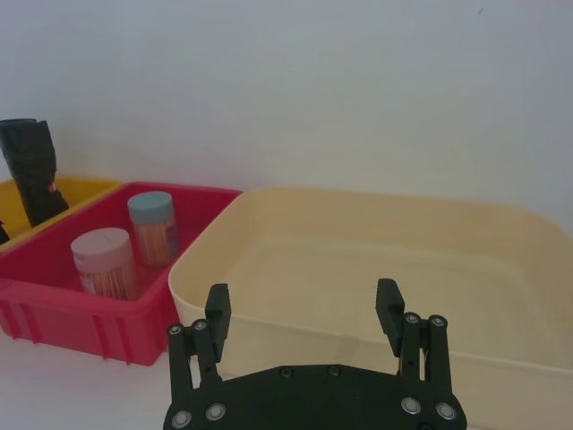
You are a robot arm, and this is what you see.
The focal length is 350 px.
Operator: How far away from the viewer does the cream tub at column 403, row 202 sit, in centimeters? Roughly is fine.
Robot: Maybe 44 centimeters.
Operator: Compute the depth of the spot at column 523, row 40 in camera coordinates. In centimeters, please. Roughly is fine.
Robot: Roughly 35 centimeters from the viewpoint.
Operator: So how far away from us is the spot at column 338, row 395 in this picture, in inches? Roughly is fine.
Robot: 4 inches from the camera.
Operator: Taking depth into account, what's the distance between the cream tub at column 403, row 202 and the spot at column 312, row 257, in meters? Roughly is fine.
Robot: The distance is about 0.13 meters.
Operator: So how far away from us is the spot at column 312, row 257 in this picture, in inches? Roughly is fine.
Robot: I'd say 18 inches.
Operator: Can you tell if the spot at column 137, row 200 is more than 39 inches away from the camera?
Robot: No
